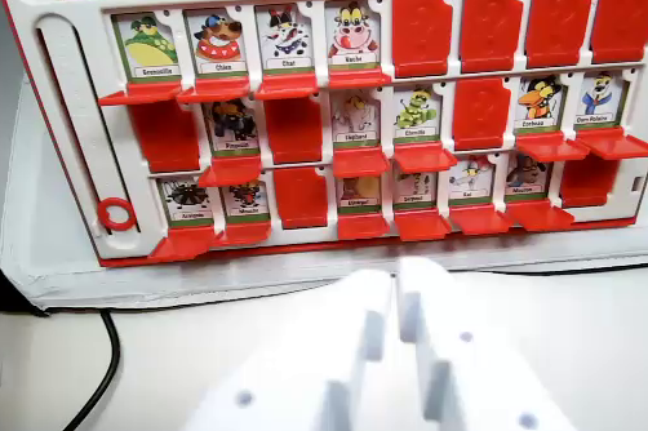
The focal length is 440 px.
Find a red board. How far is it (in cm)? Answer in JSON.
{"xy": [491, 23], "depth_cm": 20.8}
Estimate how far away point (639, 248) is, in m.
0.270
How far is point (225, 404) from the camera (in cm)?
6.2
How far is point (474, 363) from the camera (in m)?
0.069
